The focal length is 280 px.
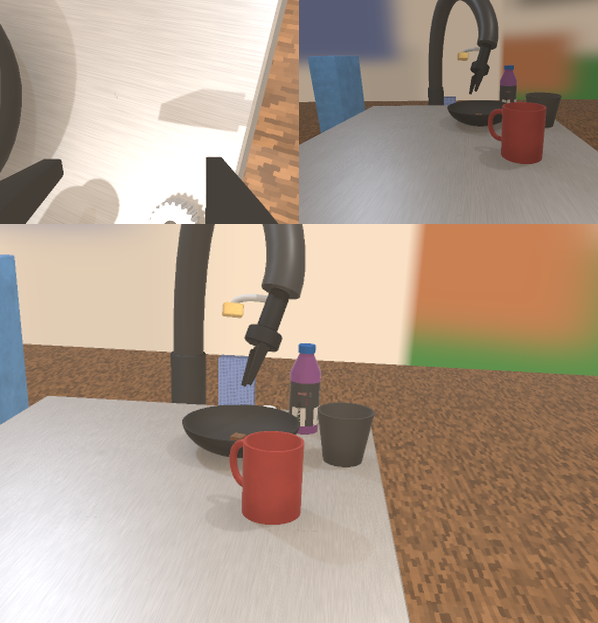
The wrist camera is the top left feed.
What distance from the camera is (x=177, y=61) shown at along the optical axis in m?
0.188

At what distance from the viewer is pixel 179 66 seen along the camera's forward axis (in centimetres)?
18.7

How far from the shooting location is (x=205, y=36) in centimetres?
17.8

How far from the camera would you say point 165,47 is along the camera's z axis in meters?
0.192
